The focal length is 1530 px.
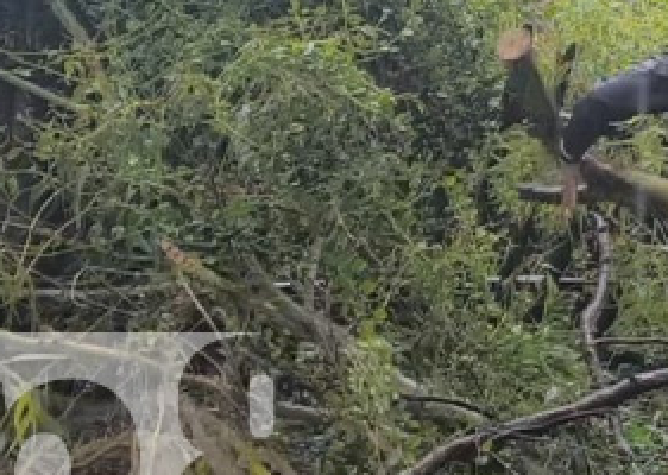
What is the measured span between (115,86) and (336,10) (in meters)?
0.75

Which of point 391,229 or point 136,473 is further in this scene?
point 391,229

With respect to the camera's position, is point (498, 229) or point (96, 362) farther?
point (498, 229)

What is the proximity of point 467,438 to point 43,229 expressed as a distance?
1.22m

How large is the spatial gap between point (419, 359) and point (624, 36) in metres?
1.96

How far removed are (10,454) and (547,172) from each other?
1.64 m

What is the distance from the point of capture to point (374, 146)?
375 cm

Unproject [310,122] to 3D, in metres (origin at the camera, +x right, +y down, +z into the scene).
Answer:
(-0.06, -0.28, 3.67)

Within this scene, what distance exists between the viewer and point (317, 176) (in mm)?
3710

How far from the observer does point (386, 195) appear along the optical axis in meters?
3.80

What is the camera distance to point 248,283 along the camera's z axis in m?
3.59

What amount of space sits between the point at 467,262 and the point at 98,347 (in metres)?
0.96

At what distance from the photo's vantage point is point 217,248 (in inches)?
144

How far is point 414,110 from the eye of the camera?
4330 mm

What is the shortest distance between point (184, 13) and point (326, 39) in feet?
1.83

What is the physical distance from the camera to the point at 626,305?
4.49 metres

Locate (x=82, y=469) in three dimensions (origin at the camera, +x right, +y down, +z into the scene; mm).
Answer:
(-548, 504, 3302)

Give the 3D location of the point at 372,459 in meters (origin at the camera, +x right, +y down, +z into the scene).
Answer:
(0.08, 0.48, 3.32)

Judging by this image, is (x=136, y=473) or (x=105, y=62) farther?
(x=105, y=62)

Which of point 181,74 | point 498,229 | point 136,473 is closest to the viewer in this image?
point 136,473

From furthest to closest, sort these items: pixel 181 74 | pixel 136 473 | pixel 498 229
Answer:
pixel 498 229
pixel 181 74
pixel 136 473

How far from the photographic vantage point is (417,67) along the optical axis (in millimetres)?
4314

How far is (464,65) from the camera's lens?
14.4 feet
